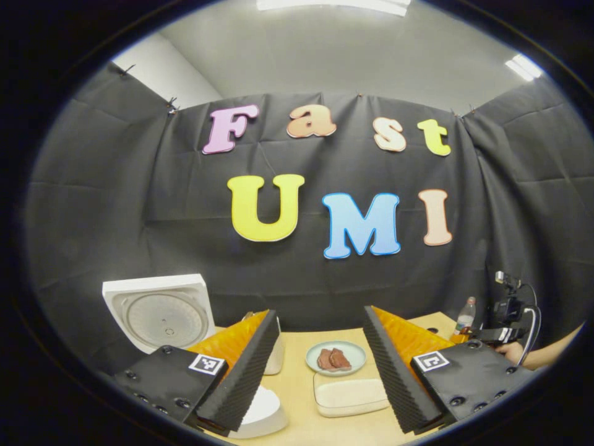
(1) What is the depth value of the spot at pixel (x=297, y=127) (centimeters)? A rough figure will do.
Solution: About 89 centimeters
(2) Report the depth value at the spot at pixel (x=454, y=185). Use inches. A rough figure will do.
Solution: About 30 inches
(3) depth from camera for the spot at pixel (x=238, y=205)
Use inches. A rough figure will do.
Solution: About 34 inches
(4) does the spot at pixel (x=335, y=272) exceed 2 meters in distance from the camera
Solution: No
